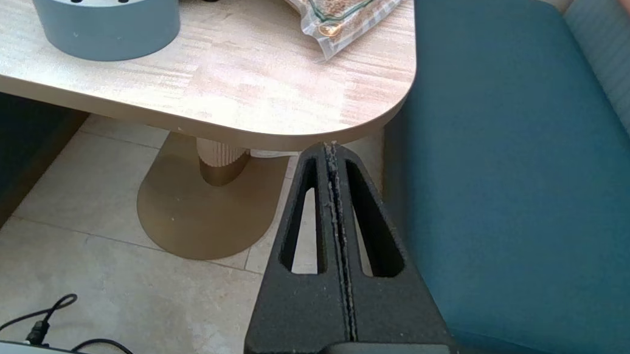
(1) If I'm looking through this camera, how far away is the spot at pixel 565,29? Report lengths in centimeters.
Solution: 114.6
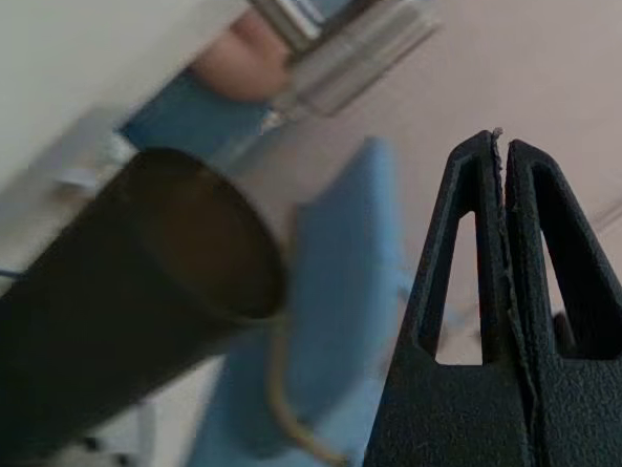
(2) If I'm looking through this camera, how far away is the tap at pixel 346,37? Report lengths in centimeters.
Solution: 22.0
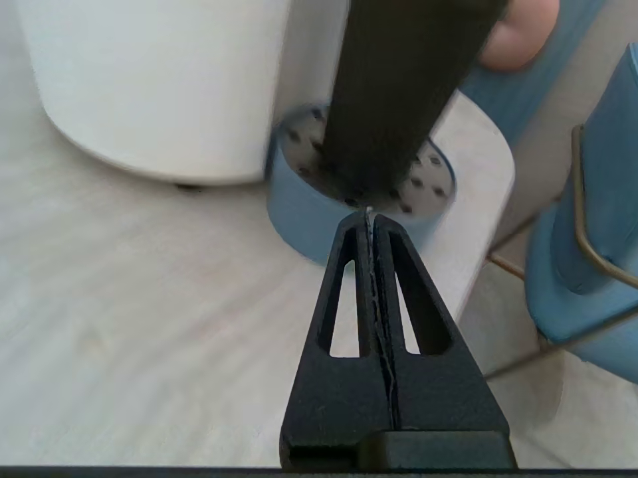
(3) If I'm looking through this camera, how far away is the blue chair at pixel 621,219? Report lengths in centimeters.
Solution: 66.2
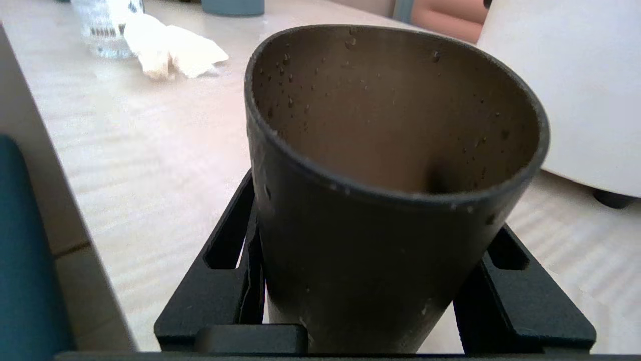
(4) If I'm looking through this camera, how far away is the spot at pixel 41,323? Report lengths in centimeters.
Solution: 41.5
